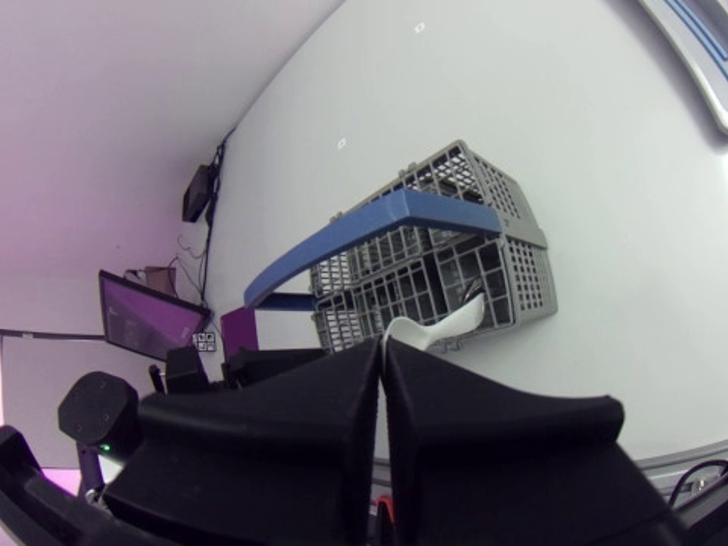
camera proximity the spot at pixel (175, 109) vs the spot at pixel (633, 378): the spot at pixel (633, 378)
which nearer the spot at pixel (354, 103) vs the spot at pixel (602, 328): the spot at pixel (602, 328)
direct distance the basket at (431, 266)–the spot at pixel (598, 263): 16.1 centimetres
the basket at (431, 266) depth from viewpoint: 26.8 centimetres
